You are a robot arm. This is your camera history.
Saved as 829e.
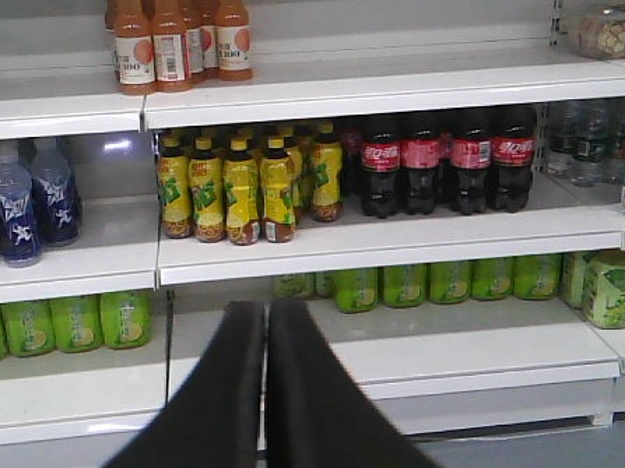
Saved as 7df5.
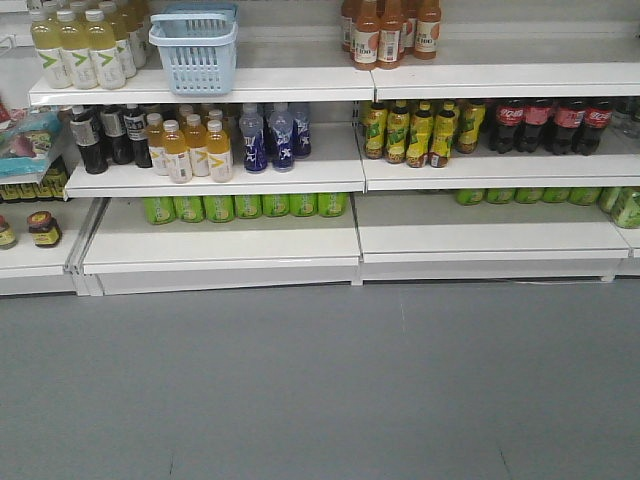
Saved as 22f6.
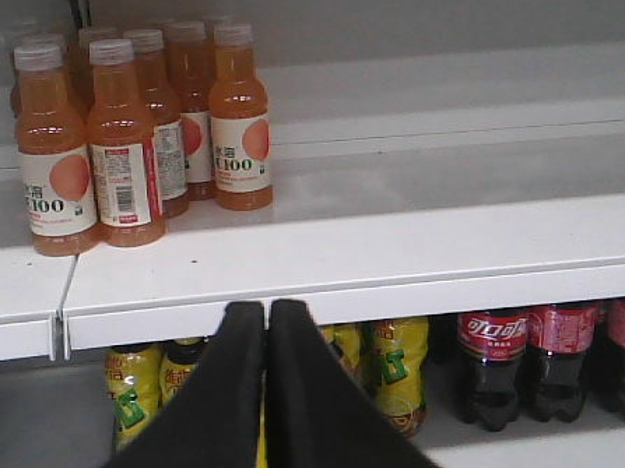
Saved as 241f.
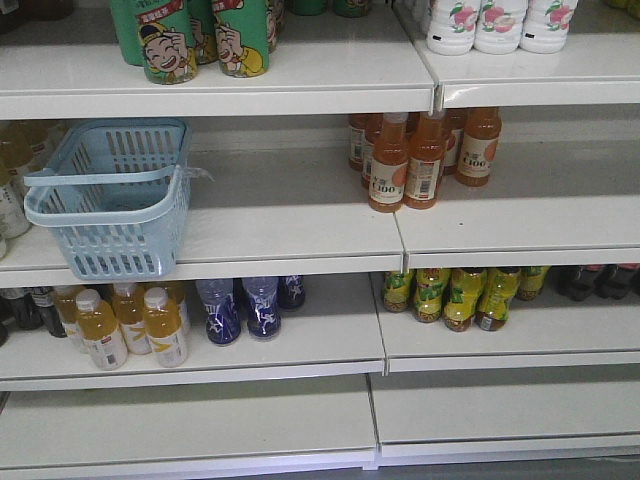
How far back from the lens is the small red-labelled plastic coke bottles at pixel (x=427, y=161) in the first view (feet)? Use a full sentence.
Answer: From the lens, the small red-labelled plastic coke bottles at pixel (x=427, y=161) in the first view is about 4.6 feet away.
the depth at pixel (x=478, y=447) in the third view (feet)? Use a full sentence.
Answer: Pixel (x=478, y=447) in the third view appears at a camera distance of 2.8 feet.
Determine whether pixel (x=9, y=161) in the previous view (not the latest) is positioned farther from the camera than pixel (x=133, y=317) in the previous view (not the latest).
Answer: yes
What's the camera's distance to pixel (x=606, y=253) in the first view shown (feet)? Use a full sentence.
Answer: By my estimate, pixel (x=606, y=253) in the first view shown is 4.9 feet from the camera.
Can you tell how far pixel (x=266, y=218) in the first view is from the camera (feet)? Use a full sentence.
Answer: Pixel (x=266, y=218) in the first view lies at roughly 4.3 feet from the camera.
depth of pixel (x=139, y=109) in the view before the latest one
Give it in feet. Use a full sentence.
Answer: The distance between the lens and pixel (x=139, y=109) in the view before the latest one is 2.1 feet.
